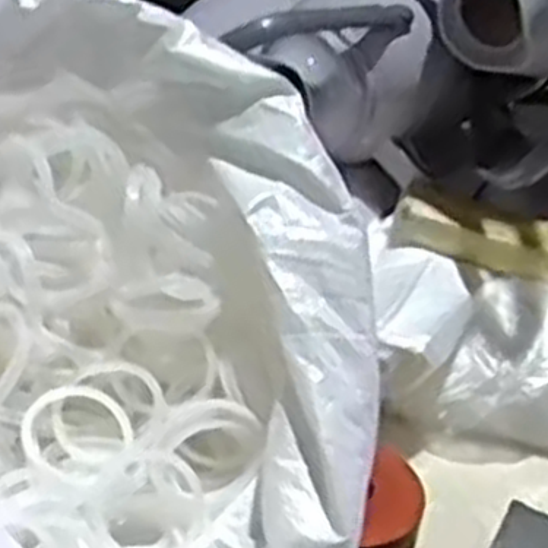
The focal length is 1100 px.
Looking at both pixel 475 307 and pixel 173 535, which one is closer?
pixel 173 535

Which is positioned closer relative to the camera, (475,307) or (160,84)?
(160,84)

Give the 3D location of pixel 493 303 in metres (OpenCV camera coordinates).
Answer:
(0.157, 0.021, 0.807)

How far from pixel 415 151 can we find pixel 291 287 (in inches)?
12.51

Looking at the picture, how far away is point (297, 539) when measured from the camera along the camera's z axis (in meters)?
0.573

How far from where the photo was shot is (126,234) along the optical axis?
2.129 ft

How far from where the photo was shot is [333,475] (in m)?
0.584

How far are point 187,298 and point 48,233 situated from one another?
0.092 metres

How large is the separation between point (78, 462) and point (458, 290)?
1.040ft

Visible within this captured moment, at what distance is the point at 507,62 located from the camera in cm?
78.9

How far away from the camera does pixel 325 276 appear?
622mm

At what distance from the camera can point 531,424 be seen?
30.62 inches

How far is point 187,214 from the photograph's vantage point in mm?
667

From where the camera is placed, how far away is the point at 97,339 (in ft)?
2.282

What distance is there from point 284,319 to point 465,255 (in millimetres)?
269

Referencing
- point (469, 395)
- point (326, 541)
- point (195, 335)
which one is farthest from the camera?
point (469, 395)

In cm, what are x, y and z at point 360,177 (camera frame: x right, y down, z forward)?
(6.9, -7.8, 89.4)

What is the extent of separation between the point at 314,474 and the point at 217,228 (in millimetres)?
161

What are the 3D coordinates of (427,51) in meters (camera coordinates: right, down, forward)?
(0.117, -0.170, 0.853)

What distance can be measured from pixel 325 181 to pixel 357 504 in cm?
18.7

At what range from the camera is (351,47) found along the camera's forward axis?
2.748 ft

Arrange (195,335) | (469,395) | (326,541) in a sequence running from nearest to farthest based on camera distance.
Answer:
1. (326,541)
2. (195,335)
3. (469,395)
